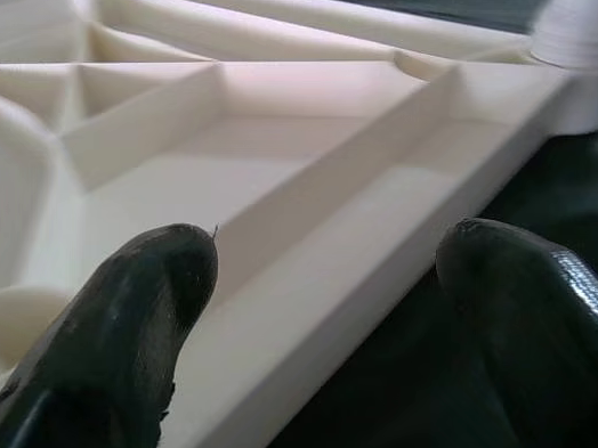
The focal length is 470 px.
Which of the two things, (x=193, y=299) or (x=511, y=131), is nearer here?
(x=193, y=299)

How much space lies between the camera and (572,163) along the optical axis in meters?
0.23

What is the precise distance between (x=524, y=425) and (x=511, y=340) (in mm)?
13

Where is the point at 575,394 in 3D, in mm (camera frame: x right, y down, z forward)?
(37, 23, 63)

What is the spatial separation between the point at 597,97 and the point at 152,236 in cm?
23.1

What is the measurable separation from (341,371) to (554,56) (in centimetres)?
17.9

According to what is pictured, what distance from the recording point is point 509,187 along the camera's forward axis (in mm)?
224

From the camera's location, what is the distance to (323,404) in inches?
5.64

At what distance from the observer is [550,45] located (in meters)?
0.22

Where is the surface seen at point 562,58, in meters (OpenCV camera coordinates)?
(0.123, -0.078, 0.219)

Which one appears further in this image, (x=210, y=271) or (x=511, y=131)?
(x=511, y=131)

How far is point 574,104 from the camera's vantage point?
0.23 meters

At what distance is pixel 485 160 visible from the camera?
20.4 centimetres

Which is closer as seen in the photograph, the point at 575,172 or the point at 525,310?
the point at 525,310

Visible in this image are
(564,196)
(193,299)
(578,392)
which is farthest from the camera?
(564,196)

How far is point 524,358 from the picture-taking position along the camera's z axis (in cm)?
7.3

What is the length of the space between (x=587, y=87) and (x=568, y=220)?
7.0 cm

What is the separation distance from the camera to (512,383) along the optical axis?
76mm

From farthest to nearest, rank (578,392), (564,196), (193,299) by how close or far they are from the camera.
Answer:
(564,196) → (193,299) → (578,392)

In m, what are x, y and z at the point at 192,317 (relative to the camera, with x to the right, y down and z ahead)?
(-0.022, 0.019, 0.094)

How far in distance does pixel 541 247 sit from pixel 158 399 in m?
0.07

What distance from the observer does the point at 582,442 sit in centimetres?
6.3

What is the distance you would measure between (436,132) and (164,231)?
0.574ft
